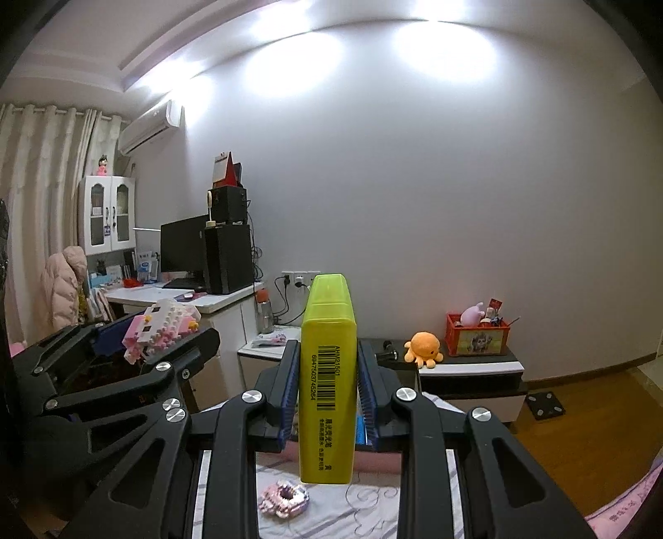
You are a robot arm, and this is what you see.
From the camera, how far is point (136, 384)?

About 0.08 metres.

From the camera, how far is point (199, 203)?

About 1.64 metres.

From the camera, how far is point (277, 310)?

About 1.59 metres.

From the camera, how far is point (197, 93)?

About 1.49 metres.

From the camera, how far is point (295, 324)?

About 1.57 metres.

